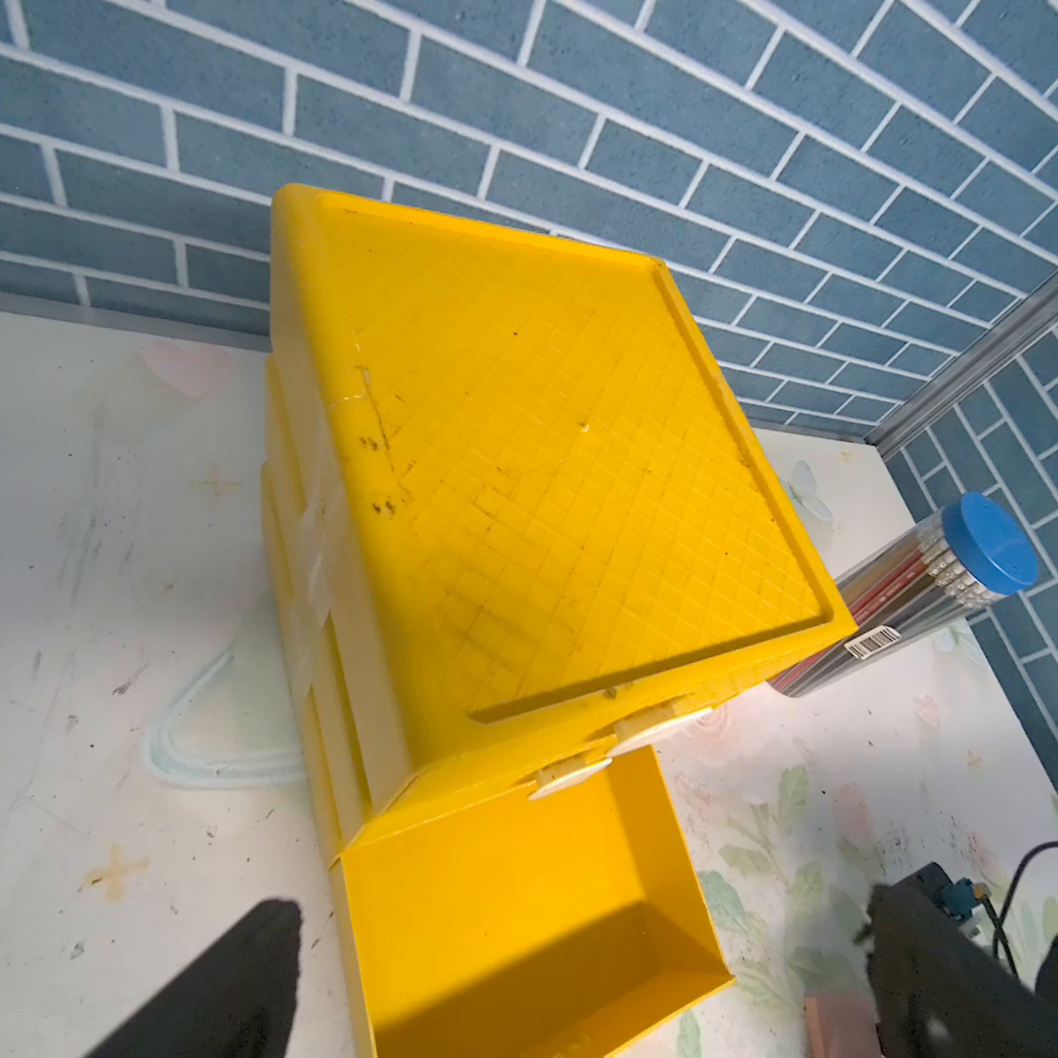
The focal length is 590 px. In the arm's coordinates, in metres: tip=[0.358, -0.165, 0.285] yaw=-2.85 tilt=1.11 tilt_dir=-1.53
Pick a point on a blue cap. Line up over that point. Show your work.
Blue cap: pixel (981, 531)
Spot straight below the gripper: (353, 954)
Offset right in the image ≈ 0.318 m
Offset up in the image ≈ 0.216 m
Image right, in the arm's axes = (cos(yaw), sin(yaw)) = (cos(-2.85), sin(-2.85)) = (-0.958, -0.287)
Image up, in the arm's axes = (-sin(yaw), cos(yaw)) = (0.287, -0.958)
Move = offset right · image right + offset up · image up = 0.318 · (-0.958, -0.287) + 0.216 · (0.287, -0.958) = (-0.243, -0.298) m
New position = tip + move = (0.358, -0.165) + (-0.243, -0.298) = (0.115, -0.463) m
Distance to move = √((-0.243)² + (-0.298)²) = 0.385 m
Lined up already (within 0.02 m)? 0.385 ≥ 0.02, so no
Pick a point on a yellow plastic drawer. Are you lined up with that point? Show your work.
Yellow plastic drawer: pixel (558, 563)
Spot straight below the gripper: (353, 954)
Offset right in the image ≈ 0.018 m
Offset up in the image ≈ 0.097 m
Image right, in the arm's axes = (cos(yaw), sin(yaw)) = (cos(-2.85), sin(-2.85)) = (-0.958, -0.287)
Image up, in the arm's axes = (-sin(yaw), cos(yaw)) = (0.287, -0.958)
Move = offset right · image right + offset up · image up = 0.018 · (-0.958, -0.287) + 0.097 · (0.287, -0.958) = (0.011, -0.098) m
New position = tip + move = (0.358, -0.165) + (0.011, -0.098) = (0.369, -0.263) m
Distance to move = √(0.011² + (-0.098)²) = 0.099 m
Lined up (within 0.02 m)? 0.099 ≥ 0.02, so no
